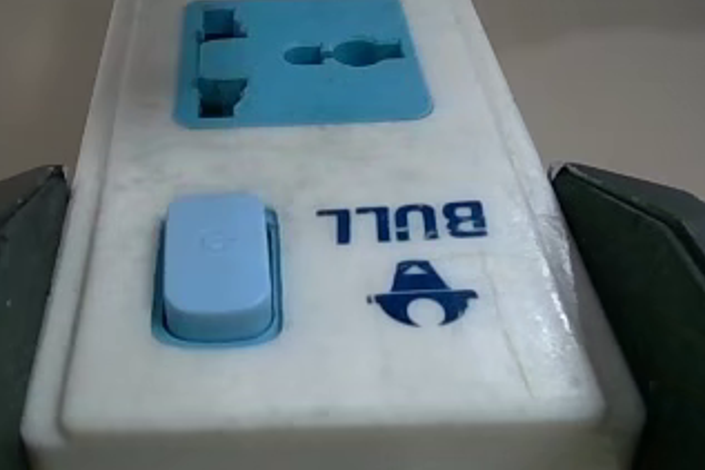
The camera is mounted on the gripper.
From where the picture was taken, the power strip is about 7.9cm away.
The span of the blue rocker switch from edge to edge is 1.1cm.
